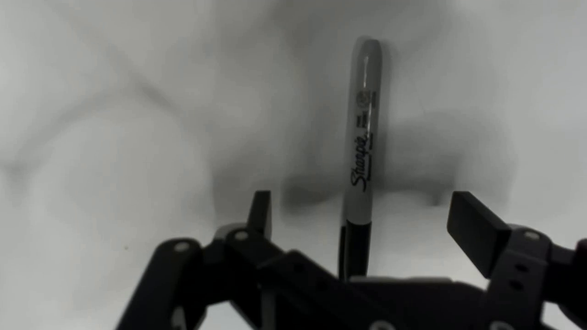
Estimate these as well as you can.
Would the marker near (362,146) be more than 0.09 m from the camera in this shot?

yes

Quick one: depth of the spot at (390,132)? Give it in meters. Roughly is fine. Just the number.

0.16

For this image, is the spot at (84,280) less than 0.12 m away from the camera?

no

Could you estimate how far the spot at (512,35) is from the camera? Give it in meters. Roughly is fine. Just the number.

0.15

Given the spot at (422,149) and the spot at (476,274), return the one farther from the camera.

spot at (476,274)

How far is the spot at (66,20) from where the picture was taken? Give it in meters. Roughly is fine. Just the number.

0.14

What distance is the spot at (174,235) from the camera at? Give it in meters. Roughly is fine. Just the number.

0.18

